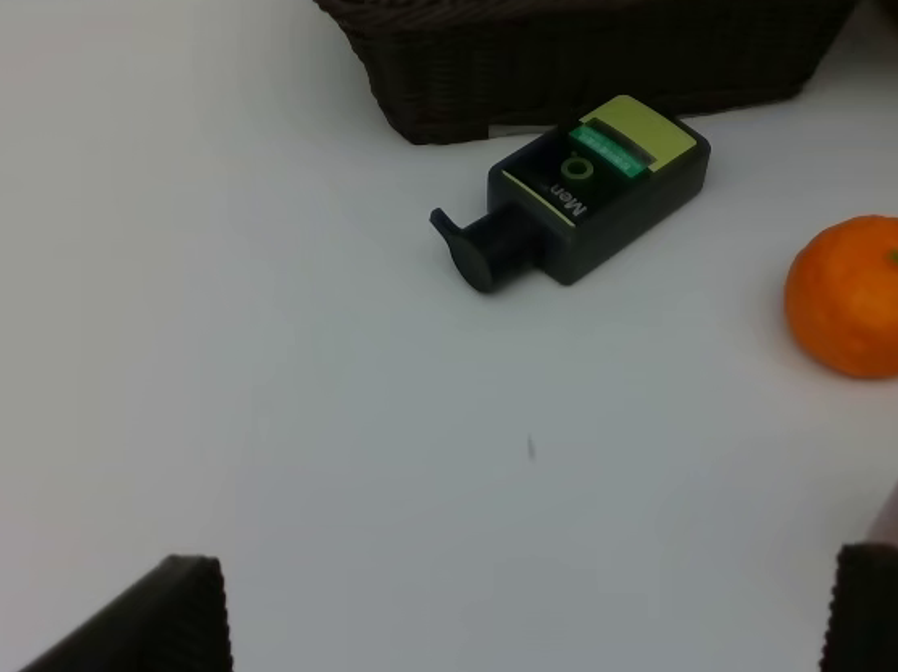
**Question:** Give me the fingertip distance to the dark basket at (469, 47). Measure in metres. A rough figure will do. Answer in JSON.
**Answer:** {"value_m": 0.39}

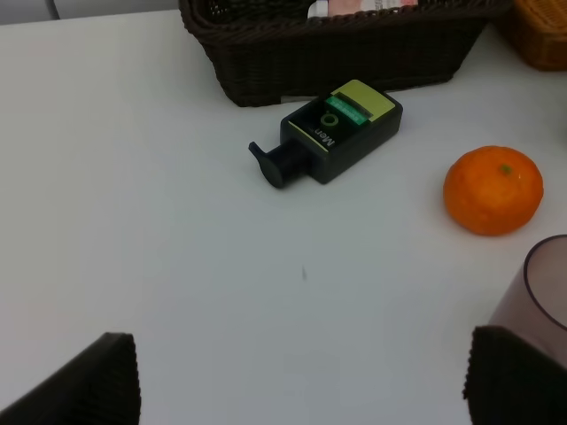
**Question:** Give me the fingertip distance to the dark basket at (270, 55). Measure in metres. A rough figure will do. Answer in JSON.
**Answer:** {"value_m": 0.39}

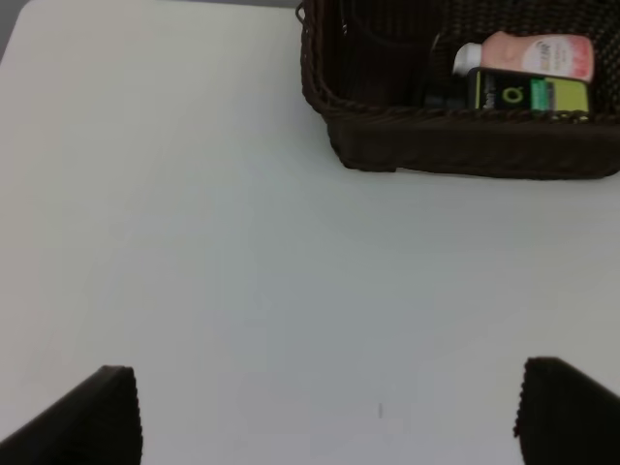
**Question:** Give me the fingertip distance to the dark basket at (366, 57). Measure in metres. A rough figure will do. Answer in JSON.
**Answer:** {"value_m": 0.40}

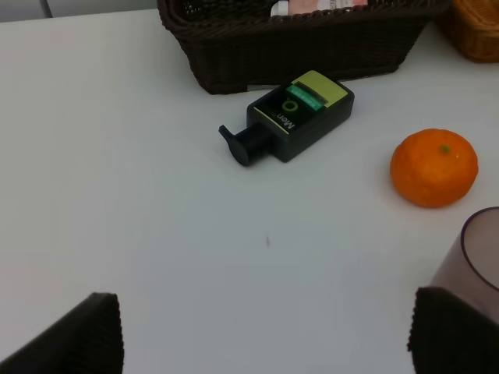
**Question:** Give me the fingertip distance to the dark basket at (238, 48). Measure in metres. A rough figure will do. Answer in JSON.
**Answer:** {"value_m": 0.39}

